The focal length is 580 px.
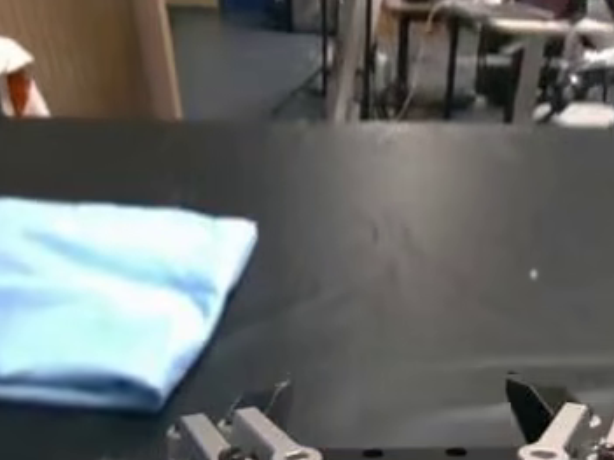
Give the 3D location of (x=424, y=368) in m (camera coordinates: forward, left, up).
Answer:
(0.364, -0.076, -0.090)

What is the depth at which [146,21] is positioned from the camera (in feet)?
6.000

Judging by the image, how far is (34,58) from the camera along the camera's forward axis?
1961 millimetres

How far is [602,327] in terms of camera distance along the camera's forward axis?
1.287ft

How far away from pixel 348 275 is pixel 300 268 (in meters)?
0.043

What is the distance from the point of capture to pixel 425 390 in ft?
1.128

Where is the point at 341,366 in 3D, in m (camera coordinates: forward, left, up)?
(0.370, -0.023, -0.088)

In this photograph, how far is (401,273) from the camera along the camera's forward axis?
478 mm

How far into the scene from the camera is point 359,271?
0.483 metres

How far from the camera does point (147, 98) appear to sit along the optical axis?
2131 mm

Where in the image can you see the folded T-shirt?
(13,296)

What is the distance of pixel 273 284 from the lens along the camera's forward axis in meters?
0.470
